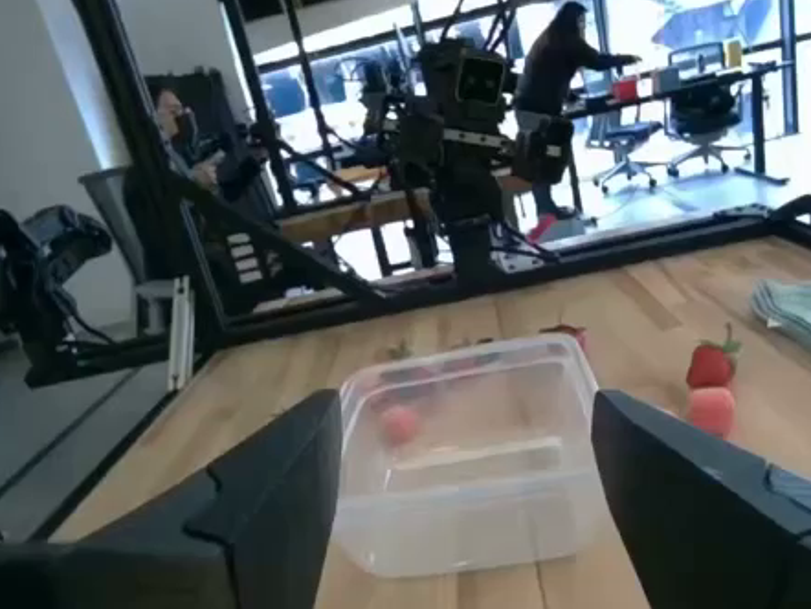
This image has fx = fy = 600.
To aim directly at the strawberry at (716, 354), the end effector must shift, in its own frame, down.
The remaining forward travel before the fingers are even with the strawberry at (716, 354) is 30.3 cm.
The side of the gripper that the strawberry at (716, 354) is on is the right.
